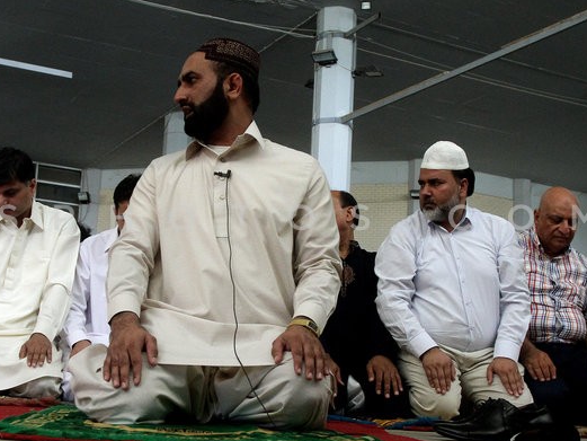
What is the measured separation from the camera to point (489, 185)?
17091 mm

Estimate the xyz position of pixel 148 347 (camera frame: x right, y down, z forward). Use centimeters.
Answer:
(-38, 33, 225)

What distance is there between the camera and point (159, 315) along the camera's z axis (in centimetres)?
239

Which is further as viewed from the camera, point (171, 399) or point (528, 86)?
point (528, 86)

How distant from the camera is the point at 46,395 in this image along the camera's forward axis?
376 cm

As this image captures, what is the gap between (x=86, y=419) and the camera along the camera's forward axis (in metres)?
2.36

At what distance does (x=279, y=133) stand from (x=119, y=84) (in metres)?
3.24

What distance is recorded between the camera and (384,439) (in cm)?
240

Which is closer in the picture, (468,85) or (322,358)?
(322,358)

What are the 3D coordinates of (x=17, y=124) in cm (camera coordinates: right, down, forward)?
(-456, -158, 1408)

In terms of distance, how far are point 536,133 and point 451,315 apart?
35.5ft

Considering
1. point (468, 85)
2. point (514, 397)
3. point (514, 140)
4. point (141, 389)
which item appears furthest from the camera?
point (514, 140)

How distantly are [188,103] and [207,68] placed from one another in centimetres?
12

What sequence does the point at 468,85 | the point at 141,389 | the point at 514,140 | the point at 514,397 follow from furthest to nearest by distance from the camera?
the point at 514,140, the point at 468,85, the point at 514,397, the point at 141,389

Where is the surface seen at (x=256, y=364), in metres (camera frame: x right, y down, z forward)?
(-0.10, 0.38, 2.30)

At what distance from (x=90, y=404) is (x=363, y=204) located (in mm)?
14494

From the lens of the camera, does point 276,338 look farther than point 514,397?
No

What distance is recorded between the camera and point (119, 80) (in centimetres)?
1179

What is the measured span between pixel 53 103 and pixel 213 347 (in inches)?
447

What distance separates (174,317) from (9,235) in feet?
6.06

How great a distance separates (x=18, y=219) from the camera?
12.9ft

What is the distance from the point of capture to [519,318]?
388 centimetres

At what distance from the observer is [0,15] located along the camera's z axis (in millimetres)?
9571
